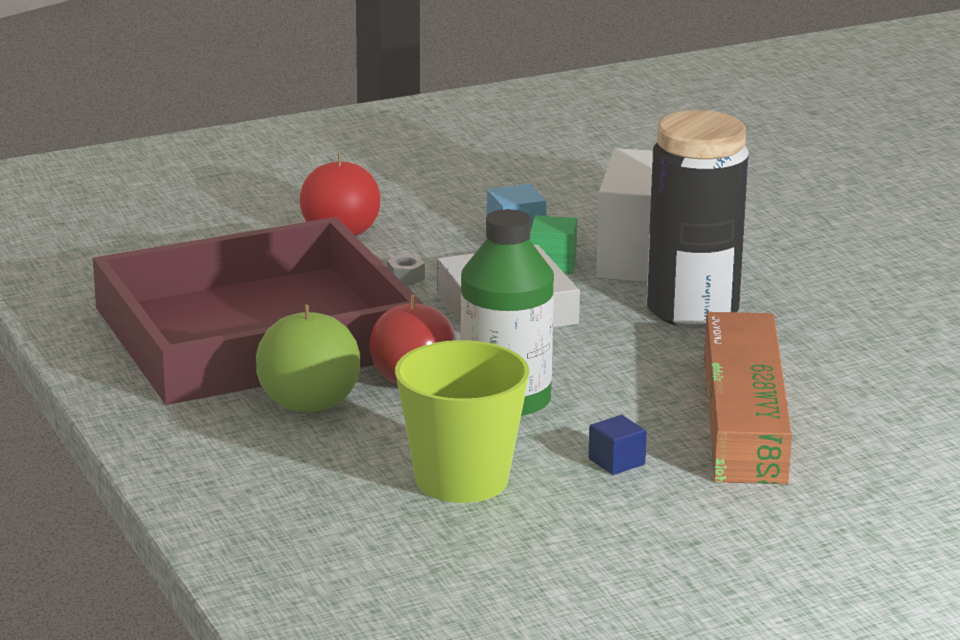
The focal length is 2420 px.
range to the jar near (696, 217) (cm)	174
depth to the bottle near (512, 300) (cm)	161
camera range to the cup near (462, 431) (cm)	151
true distance the cup near (462, 431) to the bottle near (512, 300) (cm)	13
the cube near (617, 444) distance to camera (cm)	157
Distance (the surface at (341, 260), the jar near (696, 217)) (cm)	28
dist the surface at (203, 296) to the cube near (617, 444) (cm)	40
the surface at (294, 241) to the surface at (707, 242) dist (cm)	32
